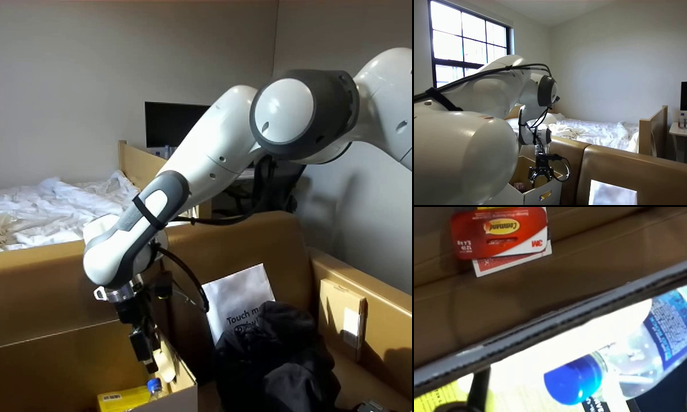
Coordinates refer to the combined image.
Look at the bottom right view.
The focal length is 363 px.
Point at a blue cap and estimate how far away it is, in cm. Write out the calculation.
Position in the image: (574, 379)
Opposite edges: (549, 393), (602, 370)
Apparent span = sqrt((602 - 549)^2 + (393 - 370)^2) = 58 px
Real span: about 3.3 cm
Distance from the camera = focal length * real span / apparent span = 363 * 3.3 / 58 = 20.7 cm
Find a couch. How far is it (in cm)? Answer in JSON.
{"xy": [582, 279], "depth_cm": 41.4}
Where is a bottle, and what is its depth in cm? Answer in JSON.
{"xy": [641, 359], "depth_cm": 22.3}
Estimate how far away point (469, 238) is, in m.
0.368
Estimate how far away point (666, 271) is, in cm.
13.2
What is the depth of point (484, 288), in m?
0.401
